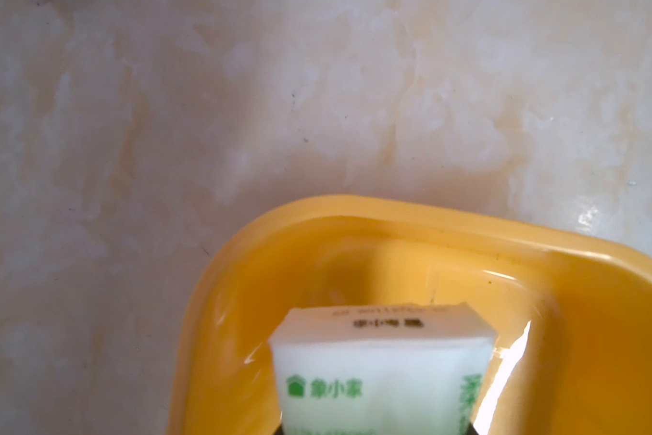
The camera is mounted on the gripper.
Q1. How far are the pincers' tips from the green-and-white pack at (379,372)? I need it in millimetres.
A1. 43 millimetres

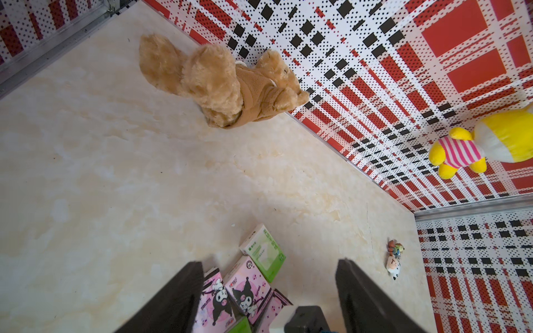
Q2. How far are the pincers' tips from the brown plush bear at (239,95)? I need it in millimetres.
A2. 249 millimetres

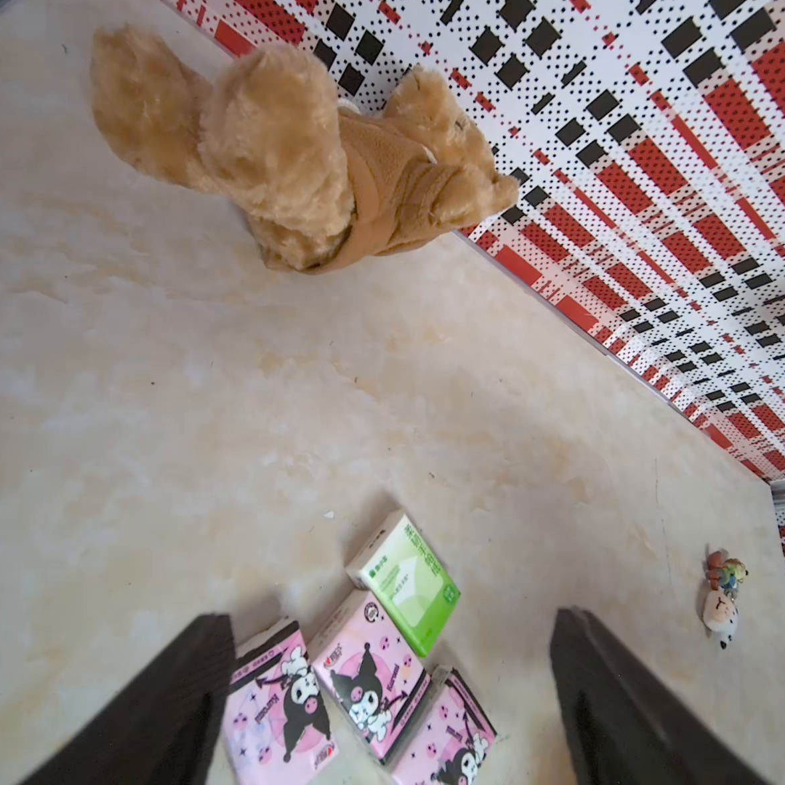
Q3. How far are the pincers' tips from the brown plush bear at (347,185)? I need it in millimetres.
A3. 244 millimetres

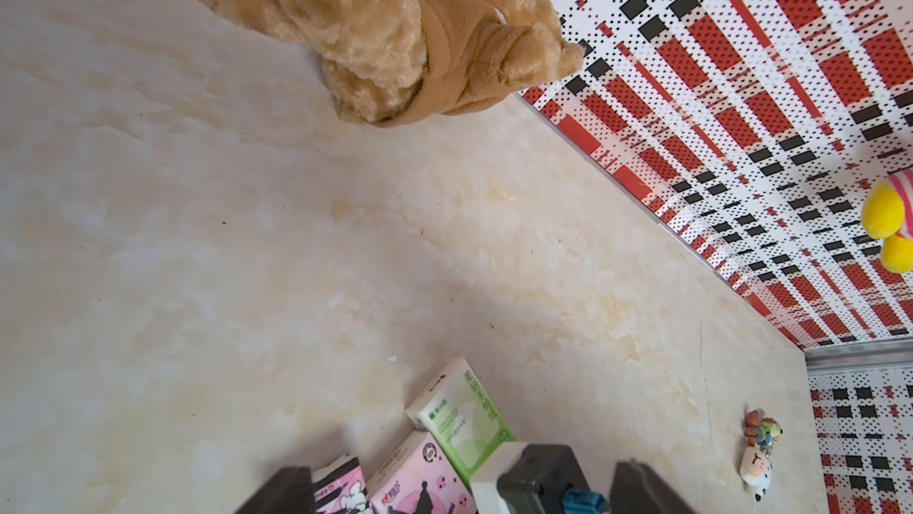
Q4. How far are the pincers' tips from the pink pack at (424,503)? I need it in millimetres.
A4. 199 millimetres

